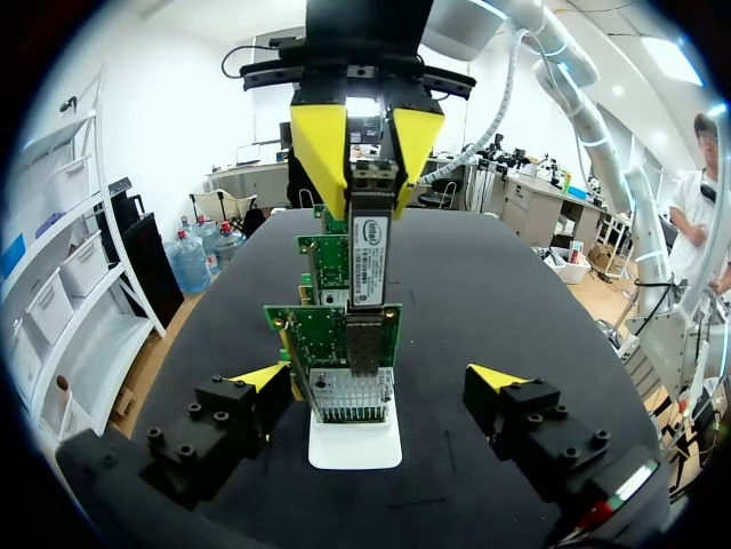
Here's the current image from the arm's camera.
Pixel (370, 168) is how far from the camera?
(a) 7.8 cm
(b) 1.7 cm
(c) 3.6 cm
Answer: (a)
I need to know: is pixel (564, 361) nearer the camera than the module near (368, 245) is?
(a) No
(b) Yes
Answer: (a)
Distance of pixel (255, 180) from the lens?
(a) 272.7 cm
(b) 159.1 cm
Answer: (a)
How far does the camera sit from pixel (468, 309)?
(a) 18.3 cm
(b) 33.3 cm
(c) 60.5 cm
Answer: (b)
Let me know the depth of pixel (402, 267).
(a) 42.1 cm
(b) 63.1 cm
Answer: (a)
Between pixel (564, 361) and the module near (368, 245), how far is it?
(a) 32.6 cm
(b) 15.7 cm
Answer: (a)
